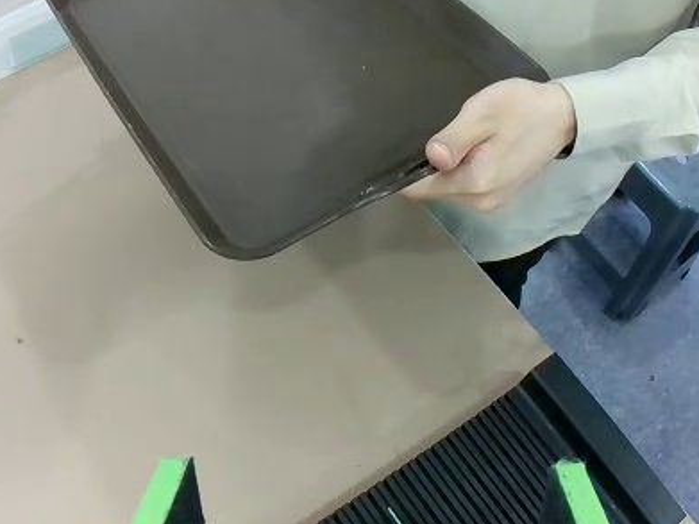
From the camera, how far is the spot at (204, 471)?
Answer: 50.5 cm
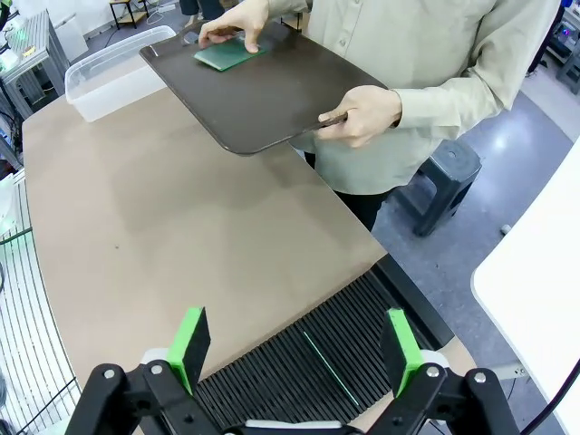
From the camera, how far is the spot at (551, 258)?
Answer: 56.8 cm
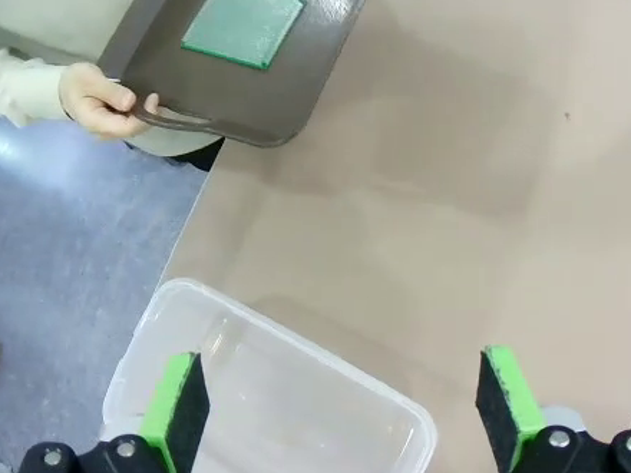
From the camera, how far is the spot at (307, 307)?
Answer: 59.6 cm
